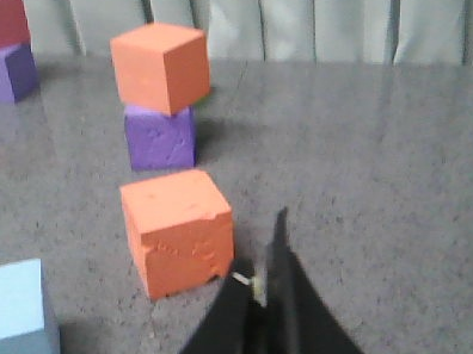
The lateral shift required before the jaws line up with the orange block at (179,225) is 5.3 cm to the left.
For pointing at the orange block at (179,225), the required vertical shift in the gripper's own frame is down.
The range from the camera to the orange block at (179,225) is 38.1 cm.
